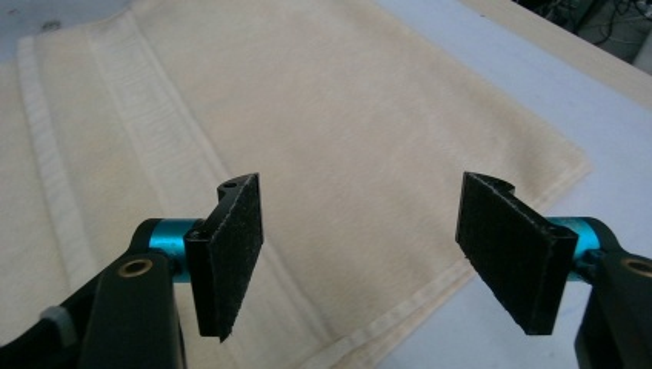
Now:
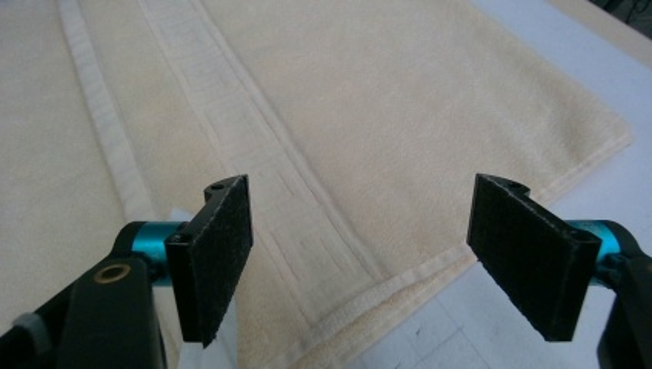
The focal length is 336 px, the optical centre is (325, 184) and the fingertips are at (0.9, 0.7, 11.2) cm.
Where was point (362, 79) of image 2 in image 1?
[314, 125]
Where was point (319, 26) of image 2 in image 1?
[272, 74]
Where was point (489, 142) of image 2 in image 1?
[443, 182]
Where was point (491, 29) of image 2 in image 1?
[445, 63]
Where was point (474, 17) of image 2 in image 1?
[427, 51]
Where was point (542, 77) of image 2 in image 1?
[497, 109]
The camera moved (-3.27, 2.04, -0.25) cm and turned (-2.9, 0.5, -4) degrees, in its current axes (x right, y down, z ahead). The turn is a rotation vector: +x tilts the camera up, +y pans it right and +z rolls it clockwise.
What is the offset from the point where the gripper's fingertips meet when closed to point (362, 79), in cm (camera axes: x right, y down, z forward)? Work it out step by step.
Match in image 1: (314, 125)
Lens distortion: small
Corrected for the turn = (314, 125) rotated by (2.9, -0.5, 4) degrees = (316, 107)
Disparity in x = 316 − 362 = -46 px
Pixels from centre = 316 − 325 = -9 px
Depth = (focal length × move right − pixels from centre × move ahead) ÷ disparity = (336 × (-3.27) − (-9) × (-0.25)) ÷ (-46) = (-1098.72 − 2.25) ÷ (-46) = -1100.97 ÷ (-46) = 23.9 cm
Right of the camera = (x − centre x) × depth ÷ focal length = (362 − 325) × 23.9 ÷ 336 = 2.6 cm
Down from the camera = (y − centre y) × depth ÷ focal length = (79 − 184) × 23.9 ÷ 336 = -7.5 cm
Offset = (right, down, depth) − fingertips = (2.6, -7.5, 23.9) − (0.9, 0.7, 11.2) = (1.7, -8.2, 12.7) cm
Would closing now pinch that exact spot? no
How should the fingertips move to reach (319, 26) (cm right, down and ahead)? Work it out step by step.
Match in image 1: (272, 74)
Lens distortion: small
Corrected for the turn = (272, 74) rotated by (2.9, -0.5, 4) degrees = (277, 51)
Disparity in x = 277 − 319 = -42 px
Pixels from centre = 277 − 325 = -48 px
Depth = (focal length × move right − pixels from centre × move ahead) ÷ disparity = (336 × (-3.27) − (-48) × (-0.25)) ÷ (-42) = (-1098.72 − 12) ÷ (-42) = -1110.72 ÷ (-42) = 26.4 cm
Right of the camera = (x − centre x) × depth ÷ focal length = (319 − 325) × 26.4 ÷ 336 = -0.5 cm
Down from the camera = (y − centre y) × depth ÷ focal length = (26 − 184) × 26.4 ÷ 336 = -12.4 cm
Offset = (right, down, depth) − fingertips = (-0.5, -12.4, 26.4) − (0.9, 0.7, 11.2) = (-1.4, -13.1, 15.2) cm
Would closing now pinch that exact spot? no
